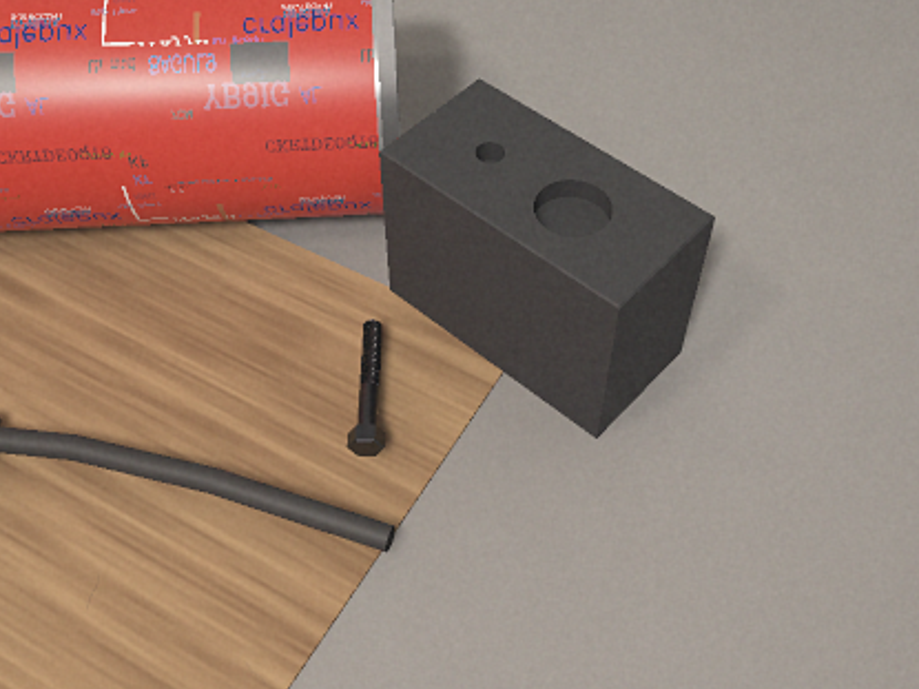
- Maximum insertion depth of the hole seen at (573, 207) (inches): 0.2 in
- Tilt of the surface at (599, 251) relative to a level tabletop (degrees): 0°
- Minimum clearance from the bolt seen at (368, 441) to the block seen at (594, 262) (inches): 0.5 in
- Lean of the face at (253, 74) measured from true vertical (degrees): 47°
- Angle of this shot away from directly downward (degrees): 37°
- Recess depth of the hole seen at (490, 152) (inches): 0.2 in
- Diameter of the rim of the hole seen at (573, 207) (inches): 0.7 in
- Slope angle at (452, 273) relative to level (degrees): 90°
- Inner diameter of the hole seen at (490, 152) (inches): 0.3 in
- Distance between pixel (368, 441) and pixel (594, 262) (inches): 2.7 in
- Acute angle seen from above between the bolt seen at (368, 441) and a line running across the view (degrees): 90°
